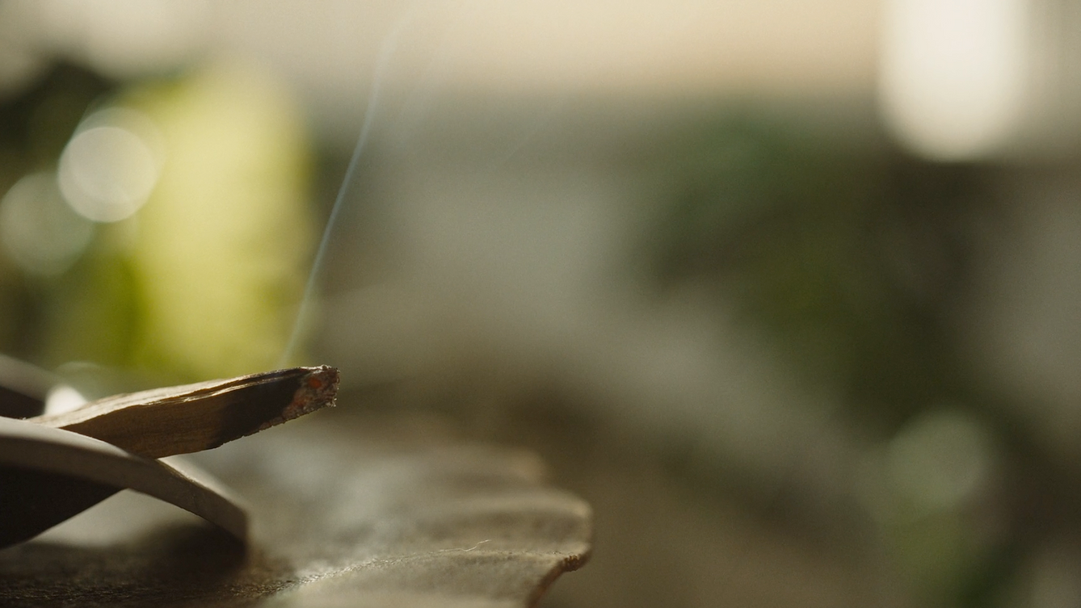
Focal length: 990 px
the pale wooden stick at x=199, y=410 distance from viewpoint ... 19 cm.
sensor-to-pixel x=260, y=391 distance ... 19 cm.
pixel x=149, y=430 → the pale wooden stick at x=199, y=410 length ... 1 cm.
